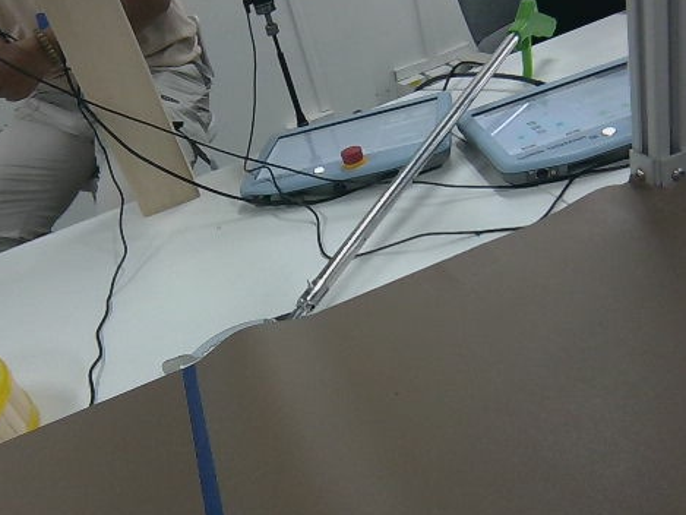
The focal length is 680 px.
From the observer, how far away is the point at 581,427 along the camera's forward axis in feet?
1.120

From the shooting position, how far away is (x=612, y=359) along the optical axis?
1.232 feet

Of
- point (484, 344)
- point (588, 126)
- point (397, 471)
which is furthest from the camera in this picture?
point (588, 126)

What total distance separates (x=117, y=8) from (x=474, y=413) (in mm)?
752

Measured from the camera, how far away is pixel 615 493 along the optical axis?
12.00 inches

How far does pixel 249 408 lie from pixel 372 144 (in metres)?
0.584

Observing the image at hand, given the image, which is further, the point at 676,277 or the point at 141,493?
the point at 676,277

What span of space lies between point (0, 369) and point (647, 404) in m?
0.564

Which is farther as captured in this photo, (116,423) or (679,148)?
(679,148)

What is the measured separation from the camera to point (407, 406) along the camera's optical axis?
389 mm

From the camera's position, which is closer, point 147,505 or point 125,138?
point 147,505

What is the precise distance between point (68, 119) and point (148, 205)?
1.586 feet

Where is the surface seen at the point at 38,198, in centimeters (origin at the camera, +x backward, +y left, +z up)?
(-132.6, 59.5, 11.6)

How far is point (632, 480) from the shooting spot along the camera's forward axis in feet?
1.008

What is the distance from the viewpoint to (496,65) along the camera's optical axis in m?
0.945

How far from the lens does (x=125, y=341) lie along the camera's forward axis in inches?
29.37

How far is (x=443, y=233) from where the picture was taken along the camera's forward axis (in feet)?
2.472

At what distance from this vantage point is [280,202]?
92.6 centimetres

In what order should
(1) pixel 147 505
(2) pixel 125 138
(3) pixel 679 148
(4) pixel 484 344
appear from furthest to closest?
(2) pixel 125 138 > (3) pixel 679 148 > (4) pixel 484 344 > (1) pixel 147 505

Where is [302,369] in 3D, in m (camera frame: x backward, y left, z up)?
(-0.445, 0.027, -0.074)

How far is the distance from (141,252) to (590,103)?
0.615 meters

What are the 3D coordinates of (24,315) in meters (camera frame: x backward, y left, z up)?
(-0.869, 0.412, -0.075)

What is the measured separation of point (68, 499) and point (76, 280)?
1.838 ft
